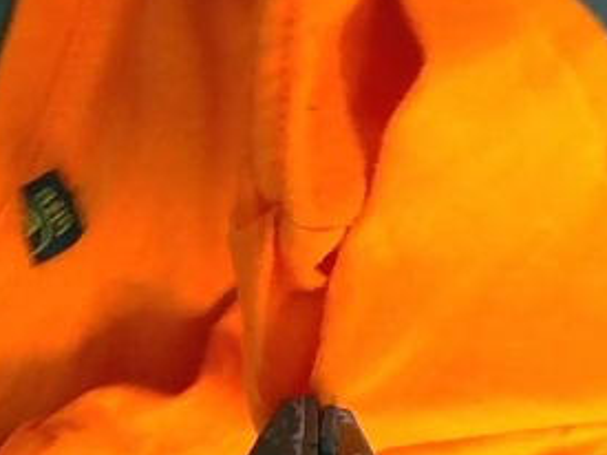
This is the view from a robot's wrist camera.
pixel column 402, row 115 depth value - 8 in.
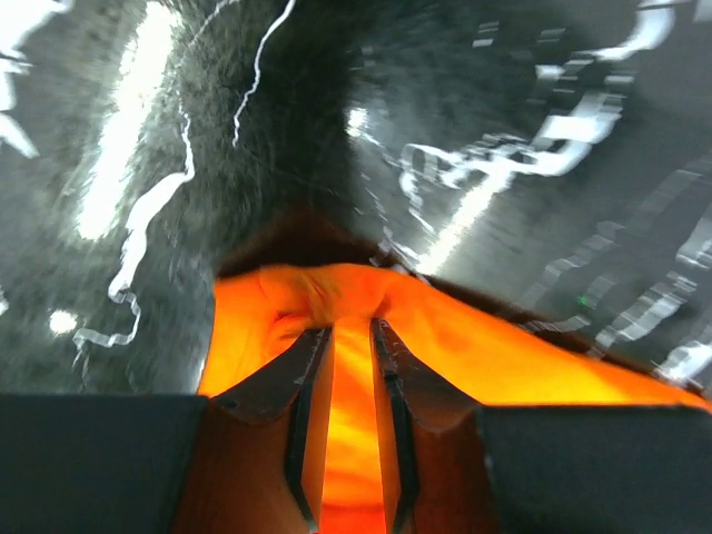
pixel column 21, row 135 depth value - 4 in.
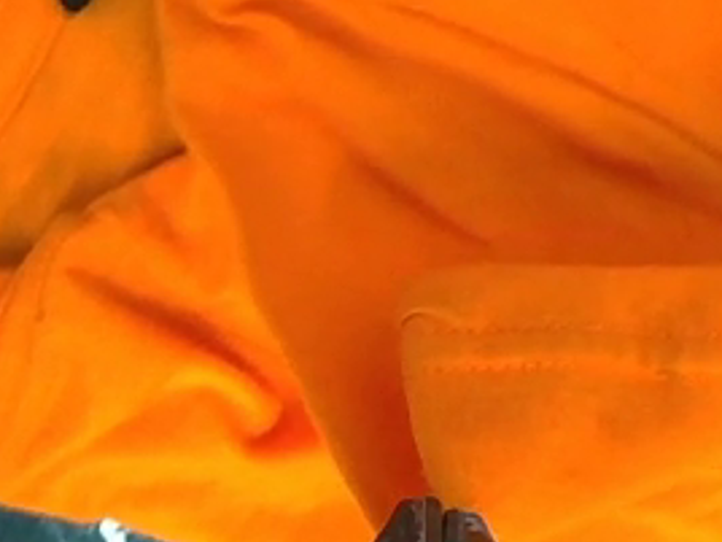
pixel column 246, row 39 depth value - 8 in.
